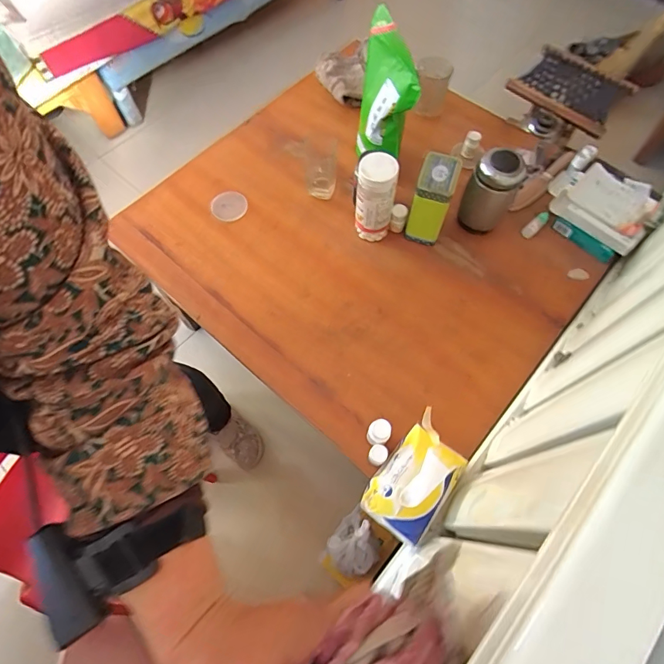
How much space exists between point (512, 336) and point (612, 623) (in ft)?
1.868

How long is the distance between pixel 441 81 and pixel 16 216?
0.979 metres

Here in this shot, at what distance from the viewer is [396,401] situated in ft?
2.264

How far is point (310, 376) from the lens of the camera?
705mm

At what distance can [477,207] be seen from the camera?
2.458 feet

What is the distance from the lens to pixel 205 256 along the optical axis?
774 mm

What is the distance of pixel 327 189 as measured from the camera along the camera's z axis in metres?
0.836

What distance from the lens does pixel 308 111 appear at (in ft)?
3.269

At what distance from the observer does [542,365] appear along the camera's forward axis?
703mm

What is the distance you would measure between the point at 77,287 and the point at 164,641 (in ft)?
0.675

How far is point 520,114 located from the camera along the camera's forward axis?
4.212ft

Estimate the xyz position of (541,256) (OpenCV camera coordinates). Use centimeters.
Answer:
(39.0, -14.1, 78.0)

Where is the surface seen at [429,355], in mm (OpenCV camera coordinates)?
(166, 41, 716)

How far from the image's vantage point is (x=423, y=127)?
96.9cm

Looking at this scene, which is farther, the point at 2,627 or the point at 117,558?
the point at 2,627

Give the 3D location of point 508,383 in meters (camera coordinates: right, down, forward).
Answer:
(0.290, 0.084, 0.684)

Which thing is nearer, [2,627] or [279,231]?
[279,231]

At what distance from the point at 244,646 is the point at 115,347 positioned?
19.2 cm

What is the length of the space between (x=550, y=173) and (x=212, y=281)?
0.728m

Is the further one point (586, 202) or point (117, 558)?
point (586, 202)

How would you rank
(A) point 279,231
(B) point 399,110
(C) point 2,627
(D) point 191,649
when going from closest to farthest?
(D) point 191,649
(B) point 399,110
(A) point 279,231
(C) point 2,627

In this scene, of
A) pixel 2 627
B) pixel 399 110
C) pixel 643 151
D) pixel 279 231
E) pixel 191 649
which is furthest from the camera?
pixel 643 151

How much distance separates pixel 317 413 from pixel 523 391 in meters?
0.337
